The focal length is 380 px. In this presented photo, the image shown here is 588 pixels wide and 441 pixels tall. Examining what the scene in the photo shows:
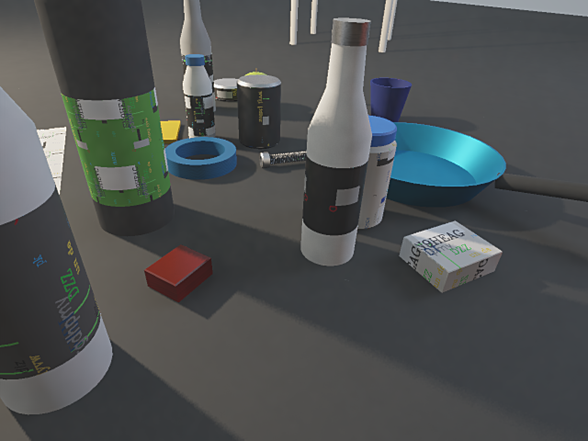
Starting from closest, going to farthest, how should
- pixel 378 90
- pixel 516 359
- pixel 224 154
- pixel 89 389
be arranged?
pixel 89 389
pixel 516 359
pixel 224 154
pixel 378 90

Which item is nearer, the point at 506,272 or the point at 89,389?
the point at 89,389

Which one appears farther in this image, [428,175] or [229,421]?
[428,175]

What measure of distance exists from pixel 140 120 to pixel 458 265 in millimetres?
347

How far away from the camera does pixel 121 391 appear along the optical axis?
277mm

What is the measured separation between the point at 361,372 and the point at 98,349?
0.199m

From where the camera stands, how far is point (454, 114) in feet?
2.872

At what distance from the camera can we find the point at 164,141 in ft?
2.179

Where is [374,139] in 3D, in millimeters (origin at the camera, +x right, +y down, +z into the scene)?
(84, -85, 397)

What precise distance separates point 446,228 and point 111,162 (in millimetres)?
366

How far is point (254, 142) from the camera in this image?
0.652 metres

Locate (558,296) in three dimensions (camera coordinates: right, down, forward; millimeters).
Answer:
(265, 76, 379)

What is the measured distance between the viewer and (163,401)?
27.2 centimetres

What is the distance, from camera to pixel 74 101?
0.354 metres

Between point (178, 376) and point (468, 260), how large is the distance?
287mm

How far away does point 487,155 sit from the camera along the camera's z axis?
0.586m

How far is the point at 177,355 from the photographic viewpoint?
30.5 centimetres
